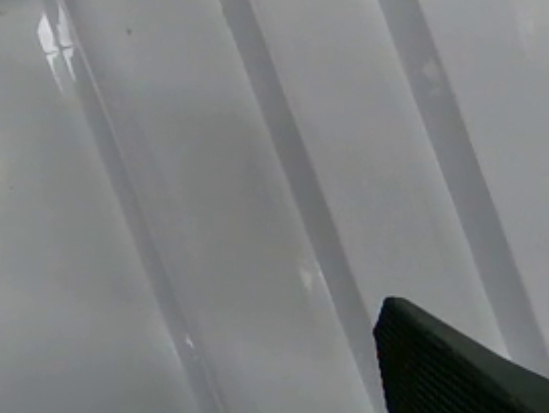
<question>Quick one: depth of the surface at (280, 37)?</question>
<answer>15.2 inches</answer>
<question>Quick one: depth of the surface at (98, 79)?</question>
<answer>13.9 inches</answer>
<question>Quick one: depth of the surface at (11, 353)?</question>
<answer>13.1 inches</answer>
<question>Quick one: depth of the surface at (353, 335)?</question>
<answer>15.3 inches</answer>
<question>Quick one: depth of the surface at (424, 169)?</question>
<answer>16.1 inches</answer>
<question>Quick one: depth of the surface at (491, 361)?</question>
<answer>4.5 inches</answer>
